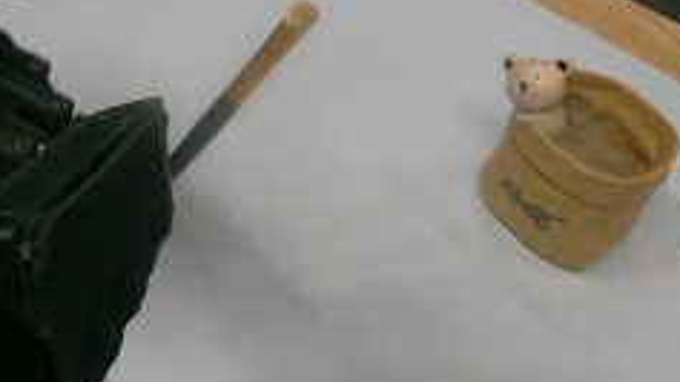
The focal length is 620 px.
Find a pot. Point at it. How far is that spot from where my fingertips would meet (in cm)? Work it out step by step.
Where the fingertips would meet: at (415, 150), depth ≈ 11.2 cm
Pot: at (575, 173), depth ≈ 28.3 cm
Forward = object depth − fingertip depth = 28.3 − 11.2 = 17.1 cm
Right of the fingertips ≈ 8.7 cm
Down from the fingertips ≈ 2.3 cm
Distance = √(forward² + right² + down²) = √(17.1² + 8.7² + 2.3²) = 19.3 cm
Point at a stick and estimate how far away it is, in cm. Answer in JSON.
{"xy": [242, 78], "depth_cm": 20.6}
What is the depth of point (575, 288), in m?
0.321
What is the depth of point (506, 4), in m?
0.500
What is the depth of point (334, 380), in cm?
28.4
